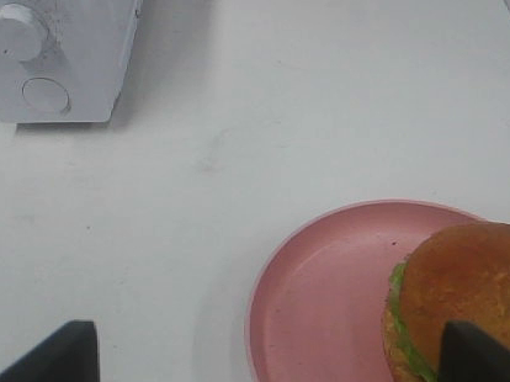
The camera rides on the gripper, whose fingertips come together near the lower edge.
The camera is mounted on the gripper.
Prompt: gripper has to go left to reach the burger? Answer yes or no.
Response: No.

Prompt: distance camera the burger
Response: Approx. 294 millimetres.

